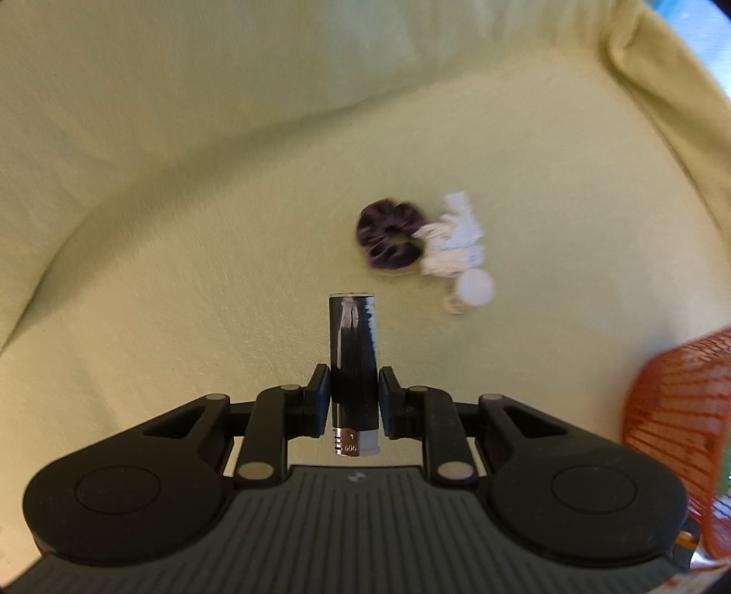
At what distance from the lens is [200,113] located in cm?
21.0

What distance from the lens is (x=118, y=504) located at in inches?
1.66

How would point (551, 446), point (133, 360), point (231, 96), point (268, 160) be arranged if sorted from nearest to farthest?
point (551, 446), point (231, 96), point (133, 360), point (268, 160)

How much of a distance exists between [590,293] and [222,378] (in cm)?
33.8

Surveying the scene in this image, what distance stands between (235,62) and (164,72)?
0.166 ft

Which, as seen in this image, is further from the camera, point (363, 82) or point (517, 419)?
point (363, 82)

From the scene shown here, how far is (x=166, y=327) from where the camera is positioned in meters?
0.255

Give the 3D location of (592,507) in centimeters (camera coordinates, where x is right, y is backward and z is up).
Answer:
(4.2, -4.3, -3.9)

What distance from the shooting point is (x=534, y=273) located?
27.9 centimetres

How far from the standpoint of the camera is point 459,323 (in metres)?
0.265

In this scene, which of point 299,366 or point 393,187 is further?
point 393,187

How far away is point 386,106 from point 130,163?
24.3cm

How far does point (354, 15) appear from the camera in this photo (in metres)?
0.193

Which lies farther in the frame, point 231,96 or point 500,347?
point 500,347

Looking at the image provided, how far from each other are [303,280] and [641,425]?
0.334 meters

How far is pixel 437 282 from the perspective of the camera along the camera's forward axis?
0.888ft

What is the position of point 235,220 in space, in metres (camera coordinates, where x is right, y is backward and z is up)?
(-0.106, -0.275, 0.063)

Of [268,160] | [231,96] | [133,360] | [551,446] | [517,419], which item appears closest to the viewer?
[551,446]

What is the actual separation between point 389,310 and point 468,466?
0.203m

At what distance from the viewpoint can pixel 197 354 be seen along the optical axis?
0.251m

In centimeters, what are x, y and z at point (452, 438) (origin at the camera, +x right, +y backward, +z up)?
(2.2, -7.4, -3.4)

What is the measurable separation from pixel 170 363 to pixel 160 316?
0.137 ft

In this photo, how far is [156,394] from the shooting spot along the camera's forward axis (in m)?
0.243
